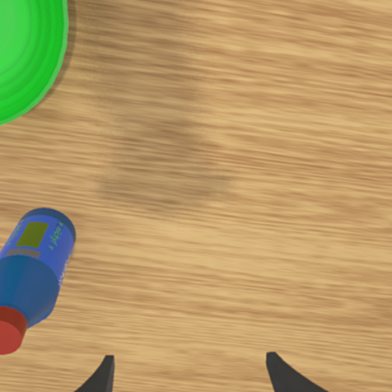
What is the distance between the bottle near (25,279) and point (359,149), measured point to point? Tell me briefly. 30.1 cm or so.
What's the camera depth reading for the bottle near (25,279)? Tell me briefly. 25.8 cm or so.
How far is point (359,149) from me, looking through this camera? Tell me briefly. I'd estimate 36.0 cm.
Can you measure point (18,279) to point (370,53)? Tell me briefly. Just about 32.4 cm.
